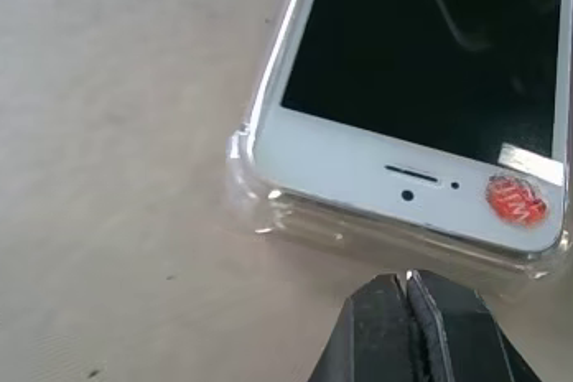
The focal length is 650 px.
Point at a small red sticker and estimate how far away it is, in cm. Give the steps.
Pixel: (514, 198)
Opposite edges: (488, 187), (545, 216)
Span in the image = √((545 − 488)² + (216 − 187)²) = 64 px
True span ≈ 1.2 cm
Distance from the camera = focal length × true span ÷ span in the image = 650 × 1.2 ÷ 64 = 12.2 cm
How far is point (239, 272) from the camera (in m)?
0.120
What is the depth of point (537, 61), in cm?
14.0
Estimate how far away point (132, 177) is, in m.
0.126
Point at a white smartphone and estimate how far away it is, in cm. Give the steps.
Pixel: (412, 102)
Opposite edges: (274, 48), (571, 57)
Span in the image = √((571 − 274)² + (57 − 48)²) = 297 px
True span ≈ 6.5 cm
Distance from the camera = focal length × true span ÷ span in the image = 650 × 6.5 ÷ 297 = 14.2 cm
